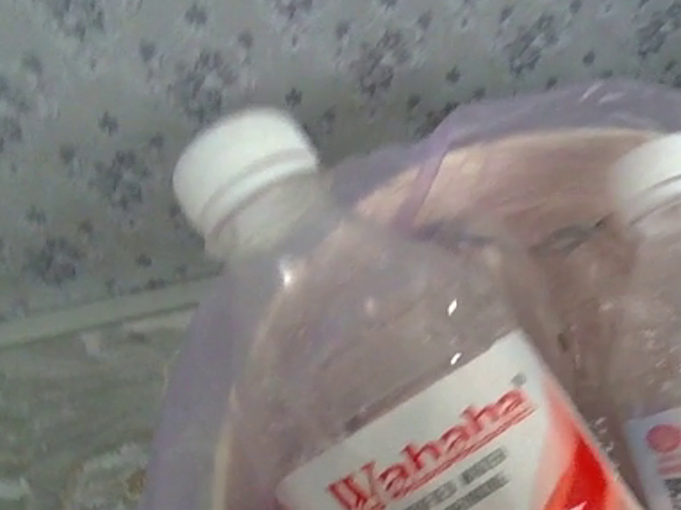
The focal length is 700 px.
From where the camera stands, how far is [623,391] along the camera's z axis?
7.12 inches

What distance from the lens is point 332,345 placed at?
0.138 m

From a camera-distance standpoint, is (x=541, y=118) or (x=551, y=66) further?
(x=551, y=66)

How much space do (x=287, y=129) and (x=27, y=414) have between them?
0.393 m

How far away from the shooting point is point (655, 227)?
187mm

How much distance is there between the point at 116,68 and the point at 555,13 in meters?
0.290

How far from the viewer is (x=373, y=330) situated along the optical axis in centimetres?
13.5

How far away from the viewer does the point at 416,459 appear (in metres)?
0.120

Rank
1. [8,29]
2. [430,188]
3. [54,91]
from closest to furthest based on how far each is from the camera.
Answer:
[430,188]
[8,29]
[54,91]

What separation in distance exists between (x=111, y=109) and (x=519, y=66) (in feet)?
0.927

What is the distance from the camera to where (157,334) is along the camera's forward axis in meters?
0.520

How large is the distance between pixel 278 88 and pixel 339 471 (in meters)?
0.370

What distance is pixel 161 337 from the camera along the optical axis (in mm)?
518

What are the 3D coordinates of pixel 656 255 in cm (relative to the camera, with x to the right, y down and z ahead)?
(8.7, 0.0, 18.5)

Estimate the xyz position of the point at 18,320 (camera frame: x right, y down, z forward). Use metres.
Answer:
(-0.231, 0.048, 0.524)

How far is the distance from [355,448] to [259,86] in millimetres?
365

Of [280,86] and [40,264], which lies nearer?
[280,86]

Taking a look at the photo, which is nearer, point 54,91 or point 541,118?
point 541,118

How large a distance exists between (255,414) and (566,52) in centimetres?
45.6

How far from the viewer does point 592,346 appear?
0.649 feet

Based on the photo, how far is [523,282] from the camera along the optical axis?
8.51 inches

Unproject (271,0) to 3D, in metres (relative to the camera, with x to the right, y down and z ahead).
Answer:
(-0.038, -0.144, 0.418)

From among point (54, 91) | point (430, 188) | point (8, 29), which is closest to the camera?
point (430, 188)
